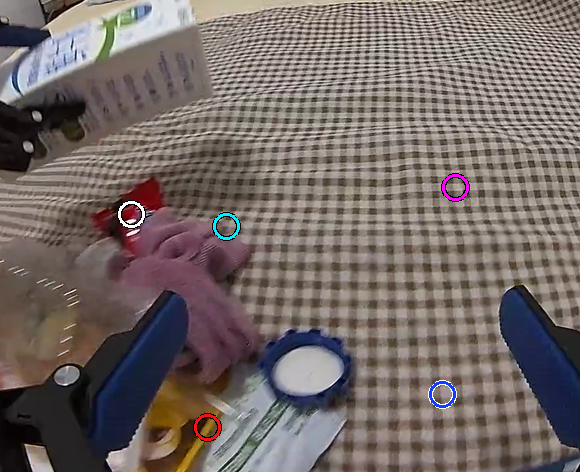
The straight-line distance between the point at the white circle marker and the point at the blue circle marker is 25 cm.
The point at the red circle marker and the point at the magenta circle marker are 26 cm apart.
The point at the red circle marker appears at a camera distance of 21 cm.
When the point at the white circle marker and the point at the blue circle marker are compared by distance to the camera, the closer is the point at the blue circle marker.
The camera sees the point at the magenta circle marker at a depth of 29 cm.
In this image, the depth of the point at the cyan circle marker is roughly 31 cm.
